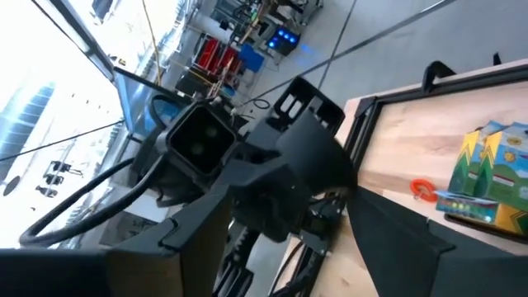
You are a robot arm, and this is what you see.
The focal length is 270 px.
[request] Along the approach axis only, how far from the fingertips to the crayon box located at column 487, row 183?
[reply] 21.9 centimetres
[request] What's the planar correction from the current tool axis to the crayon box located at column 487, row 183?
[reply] right: 28.7 centimetres, down: 11.0 centimetres
